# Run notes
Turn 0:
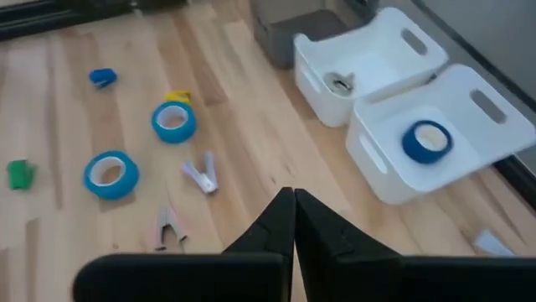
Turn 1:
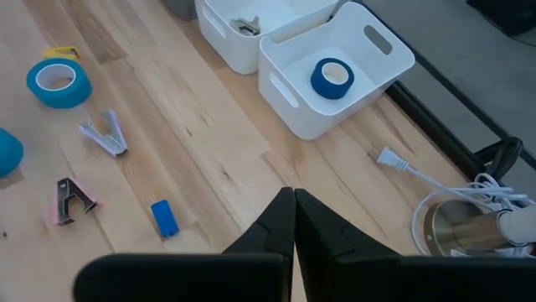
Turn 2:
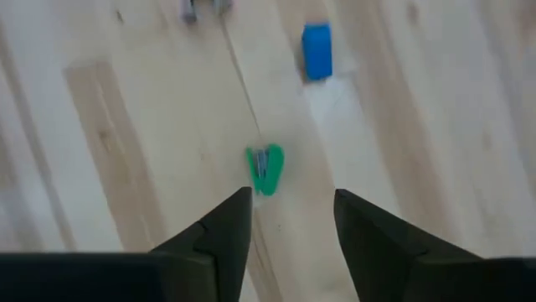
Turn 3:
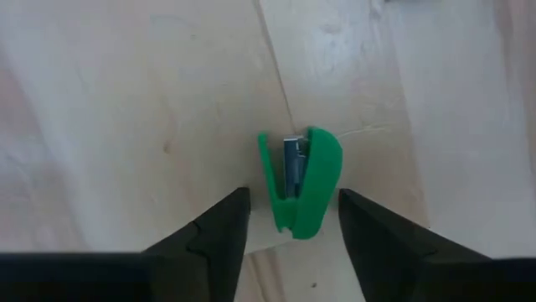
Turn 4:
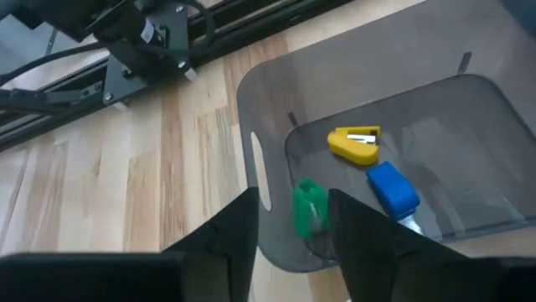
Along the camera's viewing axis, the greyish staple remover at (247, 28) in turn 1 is 0.429 metres out.
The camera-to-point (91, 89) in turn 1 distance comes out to 0.360 metres.
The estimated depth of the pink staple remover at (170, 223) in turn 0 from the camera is 0.334 metres.
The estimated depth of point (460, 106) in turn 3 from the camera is 0.099 metres.
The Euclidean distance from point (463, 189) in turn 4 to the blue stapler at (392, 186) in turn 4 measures 0.052 metres.
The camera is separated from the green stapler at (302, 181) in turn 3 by 0.092 metres.
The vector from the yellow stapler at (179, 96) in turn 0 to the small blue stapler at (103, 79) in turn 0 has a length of 0.133 metres.
